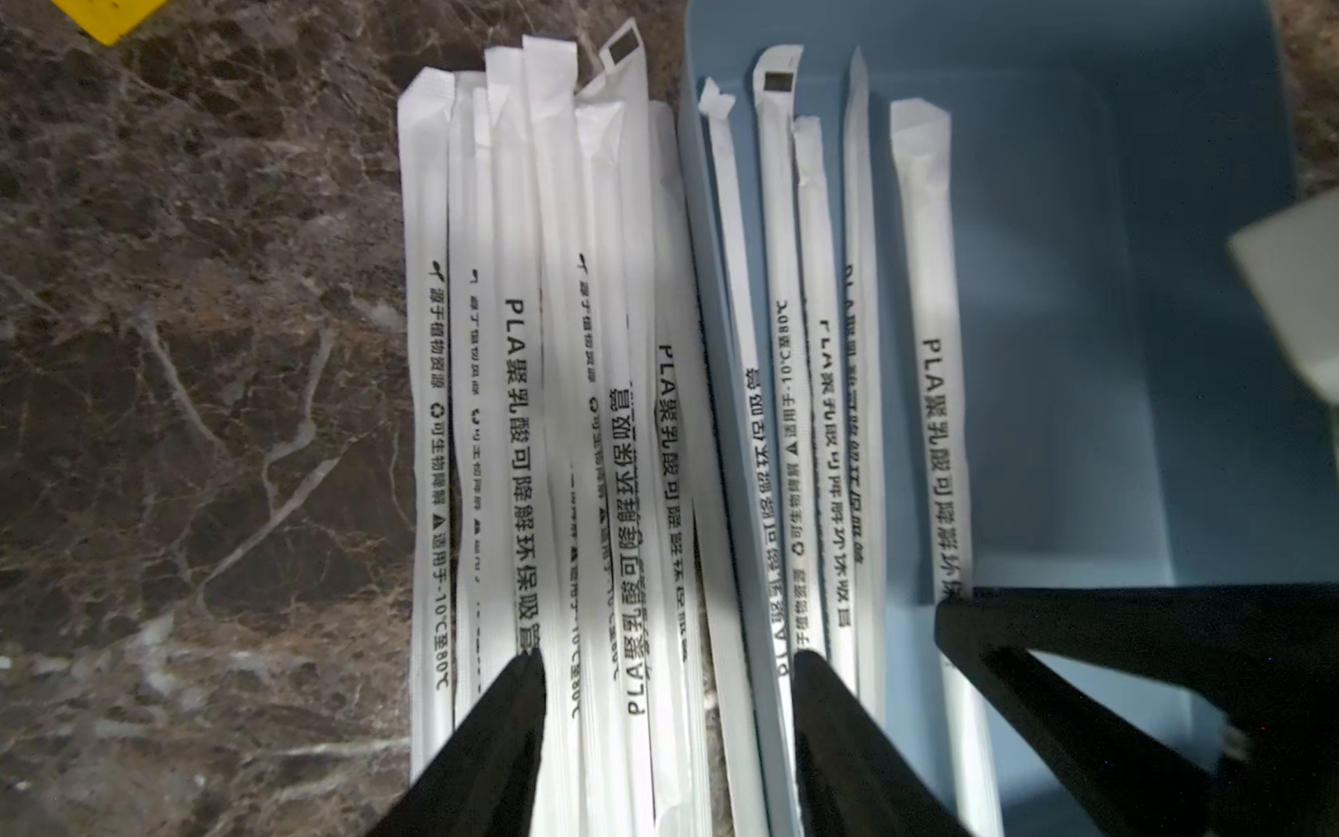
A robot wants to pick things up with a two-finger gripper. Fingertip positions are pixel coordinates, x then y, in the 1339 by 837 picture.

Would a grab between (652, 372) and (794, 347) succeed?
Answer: Yes

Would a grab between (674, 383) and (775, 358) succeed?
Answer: Yes

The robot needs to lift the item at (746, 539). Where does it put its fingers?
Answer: [[676, 363], [770, 348]]

